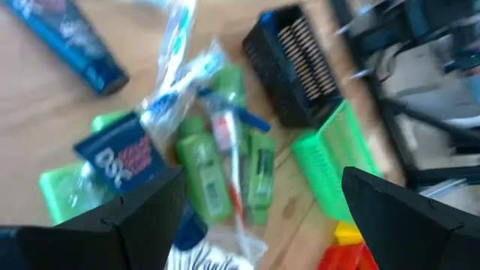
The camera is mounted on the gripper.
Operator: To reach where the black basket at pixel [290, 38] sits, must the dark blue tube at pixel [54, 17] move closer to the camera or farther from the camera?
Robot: farther
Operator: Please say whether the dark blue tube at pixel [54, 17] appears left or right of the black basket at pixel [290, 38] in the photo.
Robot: left
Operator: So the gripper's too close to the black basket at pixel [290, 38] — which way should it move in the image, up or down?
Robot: down
